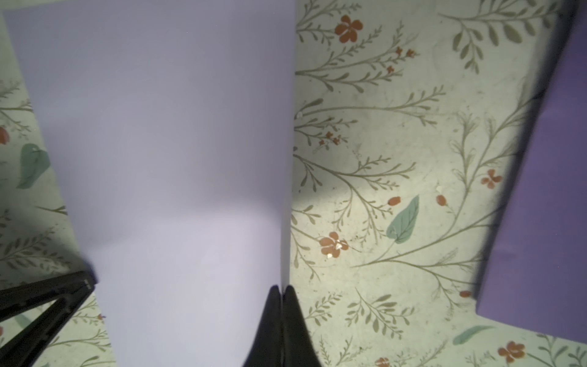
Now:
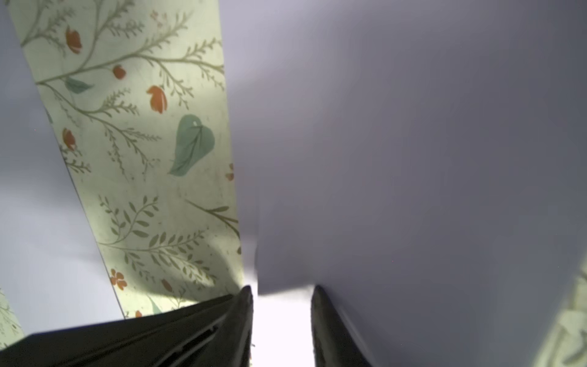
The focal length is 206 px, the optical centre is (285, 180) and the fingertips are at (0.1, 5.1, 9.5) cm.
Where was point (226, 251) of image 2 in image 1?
[74, 238]
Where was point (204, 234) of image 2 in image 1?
[54, 229]
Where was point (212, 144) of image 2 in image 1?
[49, 162]
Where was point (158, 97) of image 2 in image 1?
[1, 133]
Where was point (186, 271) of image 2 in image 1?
[43, 266]
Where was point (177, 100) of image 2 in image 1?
[17, 134]
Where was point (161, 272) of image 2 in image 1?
[19, 275]
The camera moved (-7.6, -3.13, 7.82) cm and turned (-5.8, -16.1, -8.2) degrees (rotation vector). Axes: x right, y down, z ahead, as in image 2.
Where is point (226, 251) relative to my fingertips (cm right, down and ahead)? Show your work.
In image 1: (74, 238)
Lens distortion: small
Corrected for the turn = (74, 238) rotated by (5.8, 16.1, 8.2) degrees = (167, 186)
Parallax in y = 186 - 251 = -65 px
Pixels from centre = 186 - 180 = 6 px
Depth = (focal length * move down - pixels from centre * move ahead) / parallax = (206 * (-3.13) - 6 * 7.82) / (-65) = (-644.78 - 46.92) / (-65) = -691.7 / (-65) = 10.6 cm
Right of the camera ~ -3.0 cm
Down from the camera ~ 3.4 cm
Offset = (right, down, depth) - fingertips = (-3.0, 3.4, 10.6) - (0.1, 5.1, 9.5) = (-3.1, -1.7, 1.1) cm
Between the fingers? no
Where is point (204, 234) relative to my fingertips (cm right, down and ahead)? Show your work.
In image 1: (54, 229)
Lens distortion: small
Corrected for the turn = (54, 229) rotated by (5.8, 16.1, 8.2) degrees = (155, 177)
Parallax in y = 177 - 234 = -57 px
Pixels from centre = 177 - 180 = -3 px
Depth = (focal length * move down - pixels from centre * move ahead) / parallax = (206 * (-3.13) - (-3) * 7.82) / (-57) = (-644.78 - (-23.46)) / (-57) = -621.32 / (-57) = 10.9 cm
Right of the camera ~ -4.2 cm
Down from the camera ~ 2.7 cm
Offset = (right, down, depth) - fingertips = (-4.2, 2.7, 10.9) - (0.1, 5.1, 9.5) = (-4.3, -2.4, 1.4) cm
Between the fingers? no
